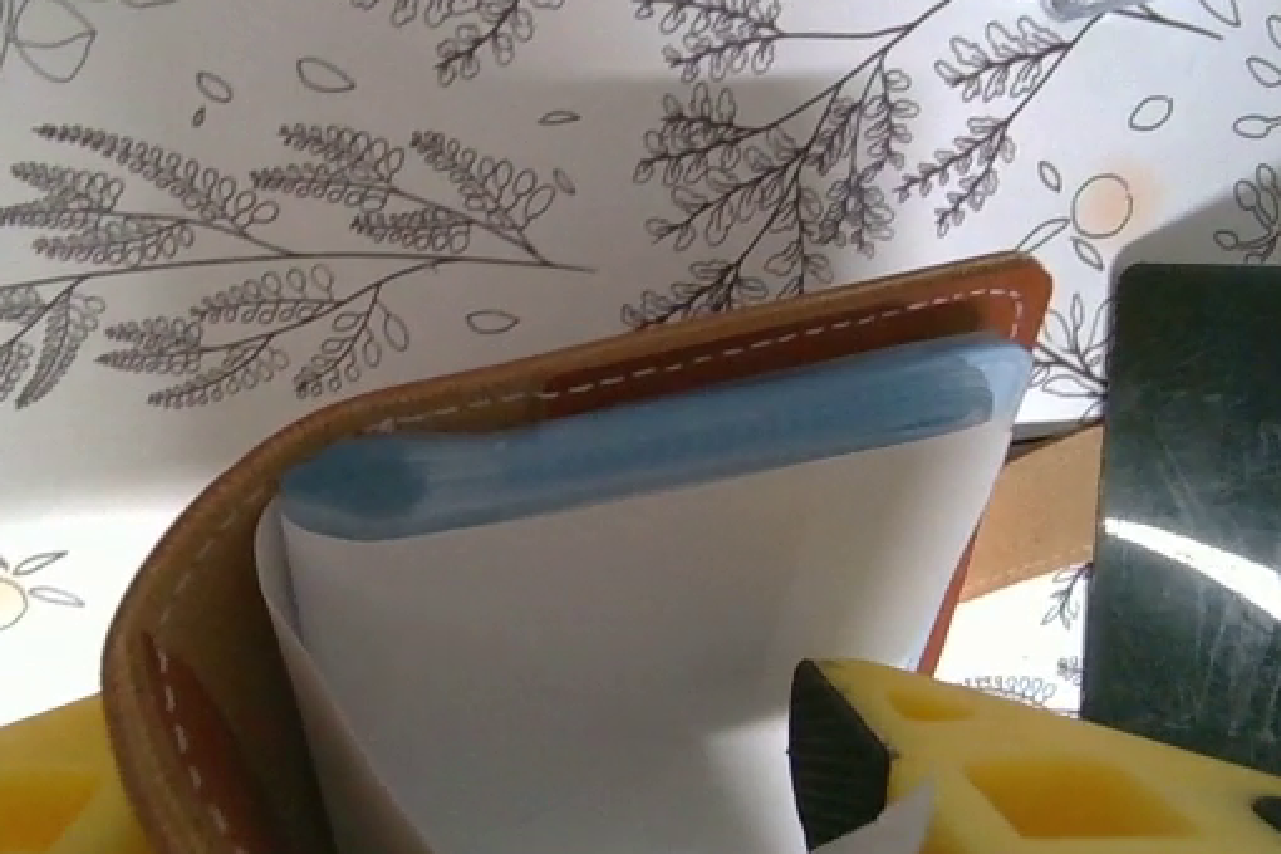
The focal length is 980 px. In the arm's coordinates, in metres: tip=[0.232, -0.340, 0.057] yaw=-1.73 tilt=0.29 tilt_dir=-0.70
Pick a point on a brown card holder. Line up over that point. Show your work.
Brown card holder: pixel (202, 714)
Where the gripper would land: (527, 679)
Error right in the image ≈ -0.028 m
Error up in the image ≈ 0.010 m (measured in the arm's xy plane; from this camera angle, the point appears below the landing spot)
Image right, in the arm's axes = (cos(yaw), sin(yaw)) = (cos(-1.73), sin(-1.73)) = (-0.159, -0.987)
Image up, in the arm's axes = (-sin(yaw), cos(yaw)) = (0.987, -0.159)
Move = error right * image right + error up * image up = -0.028 * (-0.159, -0.987) + 0.010 * (0.987, -0.159) = (0.014, 0.026) m
Target = tip + move = (0.232, -0.340) + (0.014, 0.026) = (0.246, -0.314) m
Length of the move = sqrt(0.014^2 + 0.026^2) = 0.030 m
Already lined up (within 0.02 m)? 0.030 >= 0.02, so no
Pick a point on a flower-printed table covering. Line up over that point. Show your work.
Flower-printed table covering: pixel (174, 94)
Where the gripper would land: (527, 679)
Error right in the image ≈ -0.036 m
Error up in the image ≈ 0.060 m
Image right, in the arm's axes = (cos(yaw), sin(yaw)) = (cos(-1.73), sin(-1.73)) = (-0.159, -0.987)
Image up, in the arm's axes = (-sin(yaw), cos(yaw)) = (0.987, -0.159)
Move = error right * image right + error up * image up = -0.036 * (-0.159, -0.987) + 0.060 * (0.987, -0.159) = (0.065, 0.026) m
Target = tip + move = (0.232, -0.340) + (0.065, 0.026) = (0.297, -0.314) m
Length of the move = sqrt(0.065^2 + 0.026^2) = 0.070 m
Already lined up (within 0.02 m)? 0.070 >= 0.02, so no
